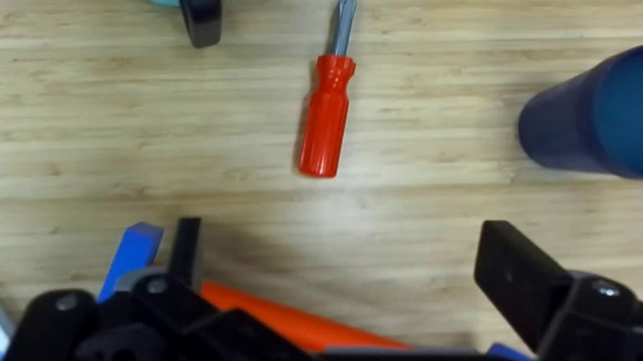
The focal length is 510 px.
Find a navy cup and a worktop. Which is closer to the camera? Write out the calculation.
Navy cup: pixel (601, 113), depth ≈ 27.7 cm
Worktop: pixel (48, 152), depth ≈ 32.3 cm
Comparison: 27.7 < 32.3
Answer: navy cup
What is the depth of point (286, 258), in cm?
33.3
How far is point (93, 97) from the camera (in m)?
0.33
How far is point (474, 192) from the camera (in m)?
0.34
